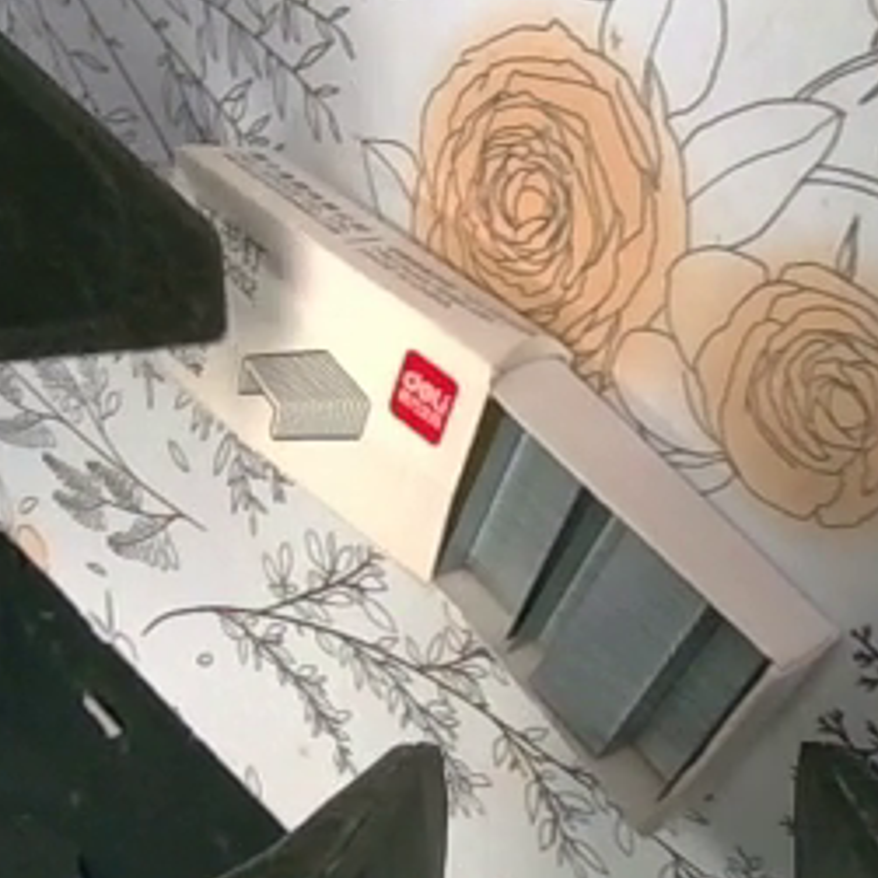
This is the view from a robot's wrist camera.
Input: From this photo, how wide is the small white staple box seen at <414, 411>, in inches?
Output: 1.3 inches
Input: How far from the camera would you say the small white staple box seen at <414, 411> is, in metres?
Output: 0.154 metres
